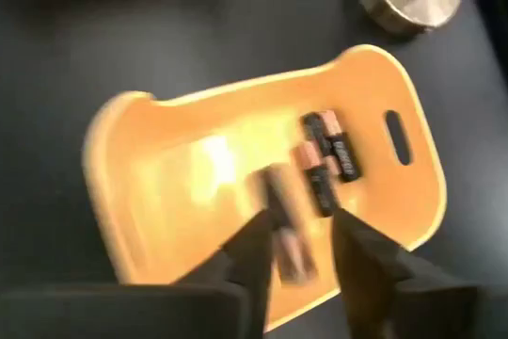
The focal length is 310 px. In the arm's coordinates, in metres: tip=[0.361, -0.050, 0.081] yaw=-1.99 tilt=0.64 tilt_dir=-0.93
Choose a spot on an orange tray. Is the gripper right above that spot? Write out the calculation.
Orange tray: at (177, 151)
Where the gripper would land: (240, 225)
Offset right in the image ≈ -0.039 m
Offset up in the image ≈ 0.038 m
Image right, in the arm's axes = (cos(yaw), sin(yaw)) = (cos(-1.99), sin(-1.99)) = (-0.407, -0.913)
Image up, in the arm's axes = (-sin(yaw), cos(yaw)) = (0.913, -0.407)
Move = offset right * image right + offset up * image up = -0.039 * (-0.407, -0.913) + 0.038 * (0.913, -0.407) = (0.051, 0.020) m
Goal = tip + move = (0.361, -0.050) + (0.051, 0.020) = (0.412, -0.030) m
Length of the move = sqrt(0.051^2 + 0.020^2) = 0.055 m
Lined up (within 0.02 m)? 0.055 >= 0.02, so no
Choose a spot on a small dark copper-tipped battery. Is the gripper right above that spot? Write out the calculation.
Small dark copper-tipped battery: at (338, 137)
Where the gripper would land: (240, 225)
Offset right in the image ≈ 0.050 m
Offset up in the image ≈ 0.050 m
Image right, in the arm's axes = (cos(yaw), sin(yaw)) = (cos(-1.99), sin(-1.99)) = (-0.407, -0.913)
Image up, in the arm's axes = (-sin(yaw), cos(yaw)) = (0.913, -0.407)
Move = offset right * image right + offset up * image up = 0.050 * (-0.407, -0.913) + 0.050 * (0.913, -0.407) = (0.025, -0.066) m
Goal = tip + move = (0.361, -0.050) + (0.025, -0.066) = (0.386, -0.116) m
Length of the move = sqrt(0.025^2 + (-0.066)^2) = 0.071 m
Lined up (within 0.02 m)? 0.071 >= 0.02, so no
